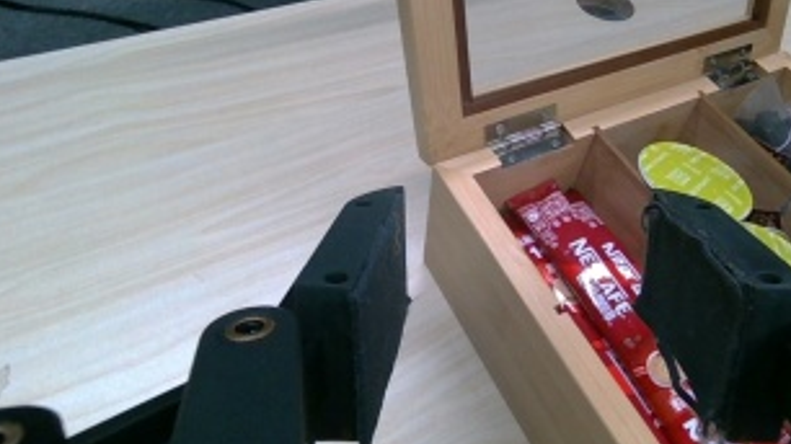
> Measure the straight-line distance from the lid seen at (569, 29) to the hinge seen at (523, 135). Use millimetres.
54 mm.
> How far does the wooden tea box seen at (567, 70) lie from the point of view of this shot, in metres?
0.26 m.
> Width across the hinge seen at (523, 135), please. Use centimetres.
2 cm.
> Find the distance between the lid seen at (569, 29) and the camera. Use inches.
10 in.
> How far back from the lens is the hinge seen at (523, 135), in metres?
0.25 m.
